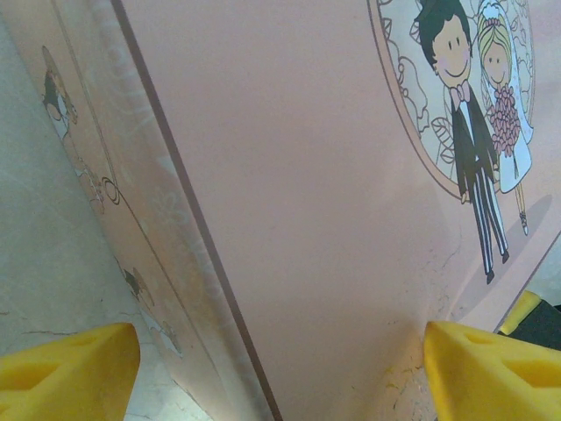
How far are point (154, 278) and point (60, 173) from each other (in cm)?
5.8

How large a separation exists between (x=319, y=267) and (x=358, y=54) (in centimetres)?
5.1

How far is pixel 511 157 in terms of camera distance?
0.13 m

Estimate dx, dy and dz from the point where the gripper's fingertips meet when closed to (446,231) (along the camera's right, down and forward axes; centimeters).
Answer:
(5.0, -2.9, 0.9)

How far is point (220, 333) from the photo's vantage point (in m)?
0.06

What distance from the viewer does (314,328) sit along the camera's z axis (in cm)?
7.2

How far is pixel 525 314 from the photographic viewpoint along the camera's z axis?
6.40 inches

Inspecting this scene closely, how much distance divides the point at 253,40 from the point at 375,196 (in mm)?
45

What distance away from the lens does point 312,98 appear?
73mm

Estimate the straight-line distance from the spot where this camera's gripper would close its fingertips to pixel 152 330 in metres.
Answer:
0.05

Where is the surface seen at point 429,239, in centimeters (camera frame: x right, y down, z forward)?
(4.4, 0.8, 9.7)

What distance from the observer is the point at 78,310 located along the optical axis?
0.384 ft

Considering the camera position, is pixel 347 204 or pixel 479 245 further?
pixel 479 245

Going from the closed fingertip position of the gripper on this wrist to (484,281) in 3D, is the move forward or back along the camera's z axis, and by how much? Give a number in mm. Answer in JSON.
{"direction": "forward", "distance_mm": 21}

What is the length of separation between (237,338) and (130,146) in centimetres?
4.1

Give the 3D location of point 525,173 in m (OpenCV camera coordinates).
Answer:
(0.099, -0.015, 0.135)

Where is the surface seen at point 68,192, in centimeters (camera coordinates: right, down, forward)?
(-7.0, -0.7, 11.6)

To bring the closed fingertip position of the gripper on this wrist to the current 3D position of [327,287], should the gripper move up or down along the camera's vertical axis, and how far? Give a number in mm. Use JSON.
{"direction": "up", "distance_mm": 19}

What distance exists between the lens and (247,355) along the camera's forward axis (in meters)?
0.06

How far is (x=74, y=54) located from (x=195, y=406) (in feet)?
0.45

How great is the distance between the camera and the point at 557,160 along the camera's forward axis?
0.15m

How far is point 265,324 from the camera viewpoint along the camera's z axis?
0.07 m

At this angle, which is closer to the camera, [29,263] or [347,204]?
[347,204]

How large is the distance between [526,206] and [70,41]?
0.520ft

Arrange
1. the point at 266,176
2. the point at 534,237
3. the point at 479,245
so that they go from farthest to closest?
1. the point at 534,237
2. the point at 479,245
3. the point at 266,176

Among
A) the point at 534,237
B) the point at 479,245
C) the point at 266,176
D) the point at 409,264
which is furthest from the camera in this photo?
the point at 534,237
